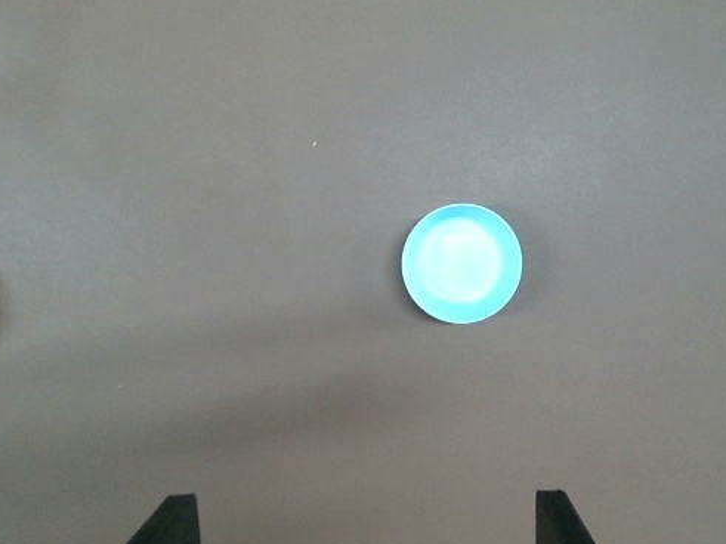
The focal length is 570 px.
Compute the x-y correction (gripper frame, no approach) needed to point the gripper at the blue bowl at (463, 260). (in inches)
right 2.9 in, then up 1.7 in
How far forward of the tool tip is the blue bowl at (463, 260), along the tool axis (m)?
around 0.440 m
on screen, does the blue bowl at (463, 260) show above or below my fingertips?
above
